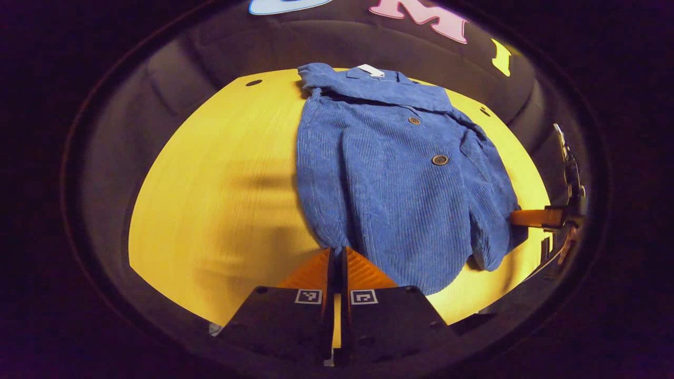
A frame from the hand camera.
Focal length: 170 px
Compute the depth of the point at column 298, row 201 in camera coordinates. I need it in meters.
Around 0.165 meters
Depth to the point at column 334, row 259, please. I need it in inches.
Around 5.0 inches
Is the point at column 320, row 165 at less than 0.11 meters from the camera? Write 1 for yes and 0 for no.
0
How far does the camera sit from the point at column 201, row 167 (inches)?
Around 7.3 inches
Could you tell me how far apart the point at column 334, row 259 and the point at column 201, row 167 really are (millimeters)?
Around 228 millimeters
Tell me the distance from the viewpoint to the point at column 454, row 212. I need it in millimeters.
Around 141 millimeters
